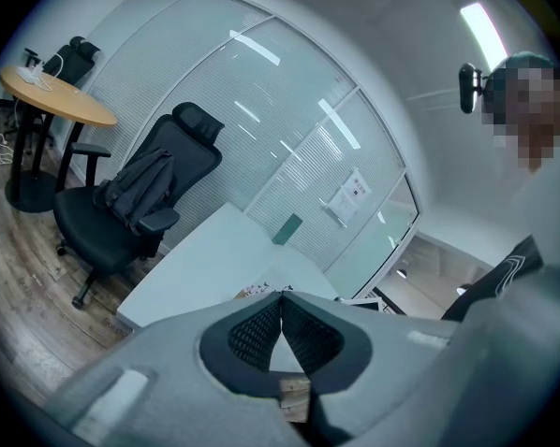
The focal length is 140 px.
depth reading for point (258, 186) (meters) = 1.096
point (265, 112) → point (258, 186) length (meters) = 0.594
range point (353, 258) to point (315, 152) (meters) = 1.275
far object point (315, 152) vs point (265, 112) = point (315, 152)
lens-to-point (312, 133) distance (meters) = 1.036
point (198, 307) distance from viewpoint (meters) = 0.234
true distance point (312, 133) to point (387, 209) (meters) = 1.281
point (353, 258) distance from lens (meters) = 1.567
